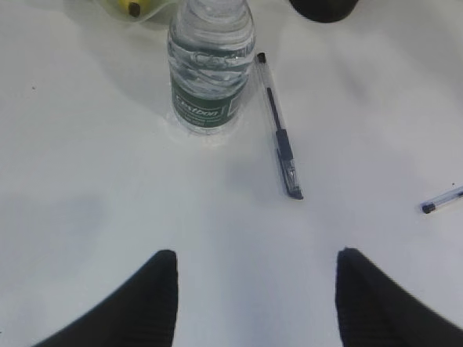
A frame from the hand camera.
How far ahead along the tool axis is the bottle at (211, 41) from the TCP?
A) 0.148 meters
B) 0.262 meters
A
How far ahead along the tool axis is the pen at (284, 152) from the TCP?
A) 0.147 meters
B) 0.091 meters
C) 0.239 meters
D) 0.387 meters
C
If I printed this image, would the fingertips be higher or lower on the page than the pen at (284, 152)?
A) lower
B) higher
A
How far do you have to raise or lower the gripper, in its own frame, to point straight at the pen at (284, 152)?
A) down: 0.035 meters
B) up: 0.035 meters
A
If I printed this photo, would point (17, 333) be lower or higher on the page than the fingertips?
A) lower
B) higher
A
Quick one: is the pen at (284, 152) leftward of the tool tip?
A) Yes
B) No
B
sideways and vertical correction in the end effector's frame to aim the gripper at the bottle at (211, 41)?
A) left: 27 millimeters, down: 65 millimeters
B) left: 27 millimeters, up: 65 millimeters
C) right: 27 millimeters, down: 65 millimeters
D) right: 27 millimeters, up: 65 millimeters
B
